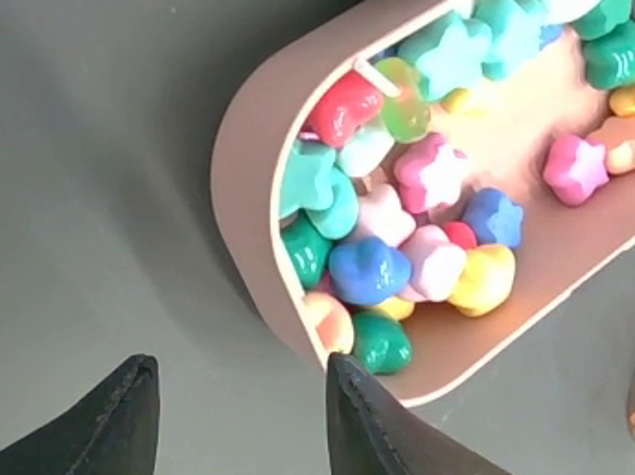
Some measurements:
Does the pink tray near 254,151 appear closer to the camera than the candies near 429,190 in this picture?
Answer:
Yes
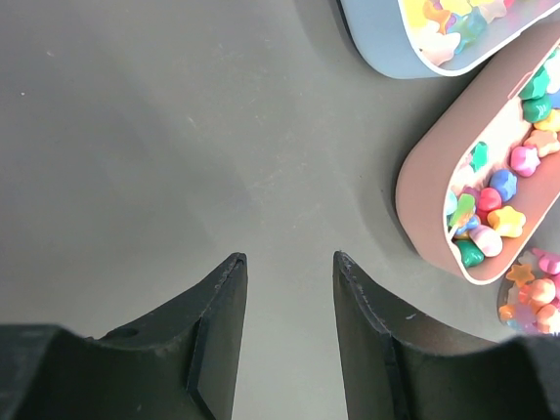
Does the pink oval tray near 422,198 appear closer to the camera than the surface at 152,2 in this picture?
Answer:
No
